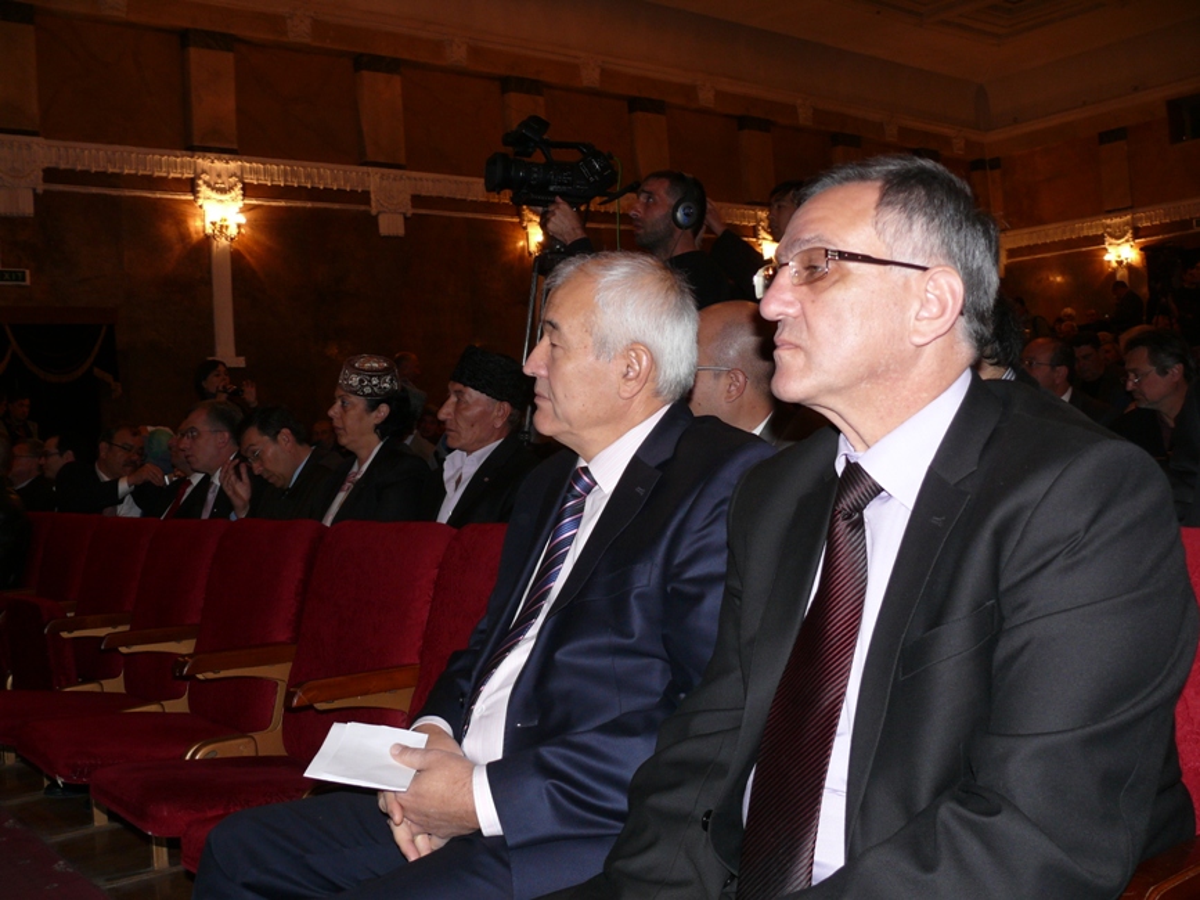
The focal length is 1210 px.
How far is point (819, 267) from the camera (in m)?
1.102
